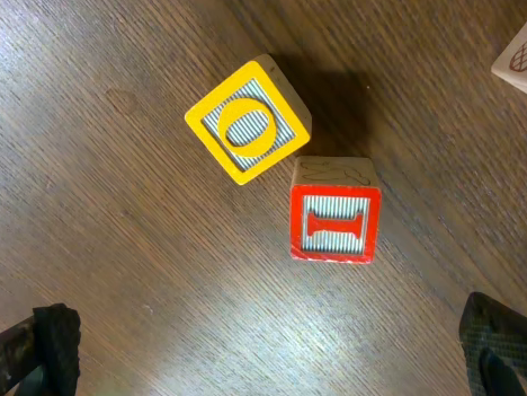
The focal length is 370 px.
forward distance from the fingertips along the tool axis to the yellow block at (256, 91) (centimeters) = 4.4
EE vertical move in image to aim at the yellow block at (256, 91) = up
